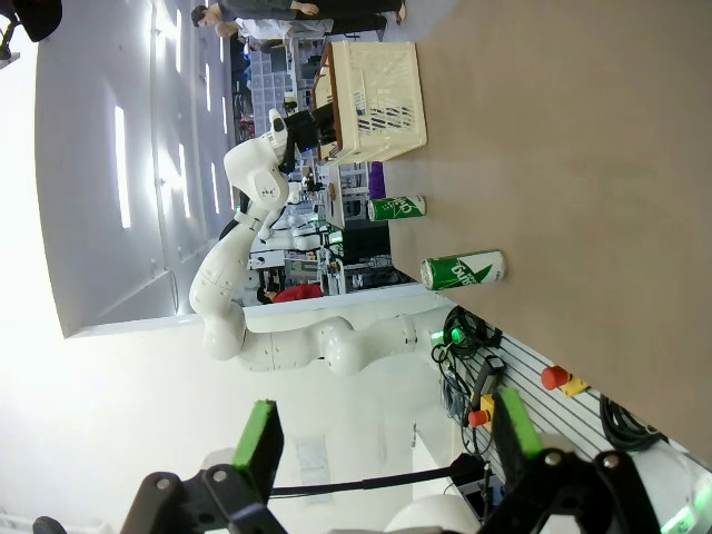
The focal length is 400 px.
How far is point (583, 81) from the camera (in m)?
0.379
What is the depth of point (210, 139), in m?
5.727
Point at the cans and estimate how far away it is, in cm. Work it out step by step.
Pixel: (463, 269)
Edge pixels: (461, 255), (465, 286)
Span in pixels = √((465 − 461)² + (286 − 255)²) = 31 px
Physical span ≈ 4.9 cm
Depth = focal length × physical span / span in pixels = 400 × 4.9 / 31 = 63.2 cm
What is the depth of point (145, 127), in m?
3.427
